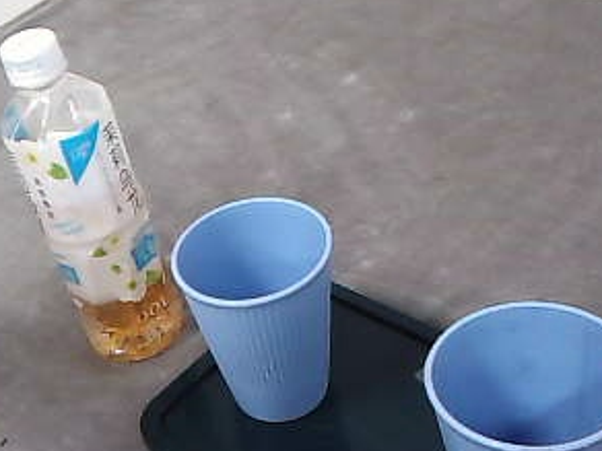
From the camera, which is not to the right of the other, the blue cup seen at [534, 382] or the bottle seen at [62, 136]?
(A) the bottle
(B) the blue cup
A

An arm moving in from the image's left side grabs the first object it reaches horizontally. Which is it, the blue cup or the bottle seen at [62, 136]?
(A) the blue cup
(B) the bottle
B

